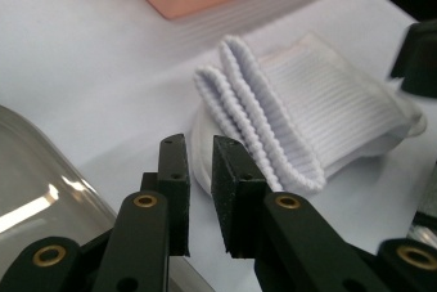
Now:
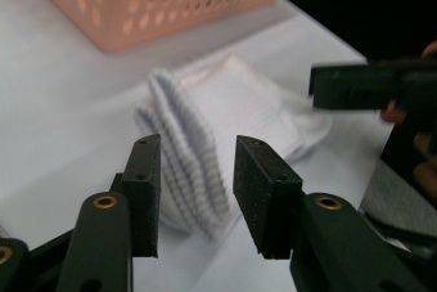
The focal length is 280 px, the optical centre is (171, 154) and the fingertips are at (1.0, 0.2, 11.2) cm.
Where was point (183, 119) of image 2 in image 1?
[254, 88]
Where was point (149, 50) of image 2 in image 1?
[209, 18]
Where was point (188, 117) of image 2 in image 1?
[259, 87]
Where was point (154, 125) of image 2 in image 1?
[222, 93]
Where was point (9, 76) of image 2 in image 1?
[78, 40]
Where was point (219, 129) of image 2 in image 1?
[292, 103]
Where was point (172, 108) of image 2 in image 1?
[243, 76]
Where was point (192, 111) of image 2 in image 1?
[264, 81]
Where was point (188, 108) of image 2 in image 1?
[260, 77]
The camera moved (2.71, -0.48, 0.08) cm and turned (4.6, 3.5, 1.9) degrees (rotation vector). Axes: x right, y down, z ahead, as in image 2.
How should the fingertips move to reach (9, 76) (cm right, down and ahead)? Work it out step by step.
In image 1: (78, 40)
Lens distortion: small
With the camera's turn undone = (78, 40) rotated by (-4.6, -3.5, -1.9) degrees = (58, 67)
Parallax in x = 58 - 9 = 49 px
Pixels from centre = 58 - 171 = -113 px
Depth = (focal length * move right - pixels from centre * move ahead) / parallax = (280 * 2.71 - (-113) * 0.08) / 49 = (758.8 - (-9.04)) / 49 = 767.84 / 49 = 15.7 cm
Right of the camera = (x - centre x) * depth / focal length = (9 - 171) * 15.7 / 280 = -9.1 cm
Down from the camera = (y - centre y) * depth / focal length = (76 - 154) * 15.7 / 280 = -4.4 cm
Offset = (right, down, depth) - fingertips = (-9.1, -4.4, 15.7) - (1.0, 0.2, 11.2) = (-10.1, -4.6, 4.5) cm
Would the fingertips close on that exact spot? no
